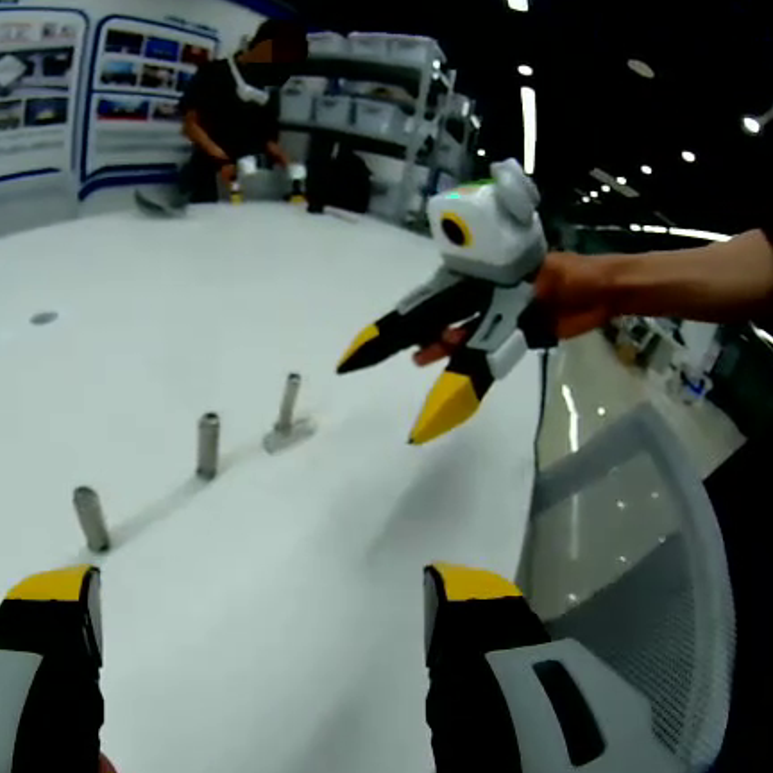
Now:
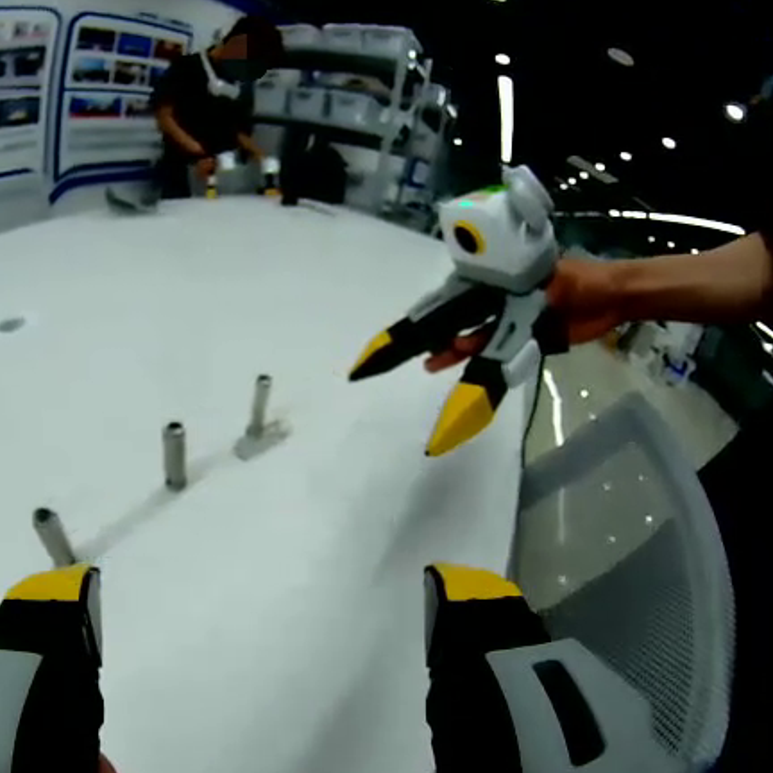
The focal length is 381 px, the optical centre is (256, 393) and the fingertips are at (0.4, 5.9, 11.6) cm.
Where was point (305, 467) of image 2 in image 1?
[329, 463]
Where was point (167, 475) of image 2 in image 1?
[199, 463]
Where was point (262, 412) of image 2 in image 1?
[290, 409]
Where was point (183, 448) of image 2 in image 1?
[217, 438]
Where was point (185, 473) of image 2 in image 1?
[216, 463]
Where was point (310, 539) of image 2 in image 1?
[331, 531]
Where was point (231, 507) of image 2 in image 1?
[258, 497]
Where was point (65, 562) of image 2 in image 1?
[95, 546]
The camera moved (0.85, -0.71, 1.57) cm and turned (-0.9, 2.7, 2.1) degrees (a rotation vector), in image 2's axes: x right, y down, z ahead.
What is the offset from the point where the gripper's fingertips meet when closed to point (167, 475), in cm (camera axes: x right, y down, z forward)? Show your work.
Same point in image 1: (199, 463)
Lens distortion: too large to triangulate
Estimated depth ≈ 26.3 cm
Right of the camera ≈ -6.4 cm
Down from the camera ≈ 5.8 cm
From the fingertips = (right, down, depth) − fingertips = (-6.4, 5.8, 26.3) − (0.4, 5.9, 11.6) = (-6.8, -0.1, 14.7) cm
Is that point where the fingertips would close? no
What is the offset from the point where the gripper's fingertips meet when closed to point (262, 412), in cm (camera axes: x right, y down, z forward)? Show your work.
Same point in image 1: (290, 409)
Lens distortion: too large to triangulate
Estimated depth ≈ 31.2 cm
Right of the camera = (x − centre x) × depth / focal length = (262 − 256) × 31.2 / 381 = 0.5 cm
Down from the camera = (y − centre y) × depth / focal length = (412 − 393) × 31.2 / 381 = 1.6 cm
From the fingertips = (right, down, depth) − fingertips = (0.5, 1.6, 31.2) − (0.4, 5.9, 11.6) = (0.1, -4.3, 19.6) cm
Is that point where the fingertips would close? no
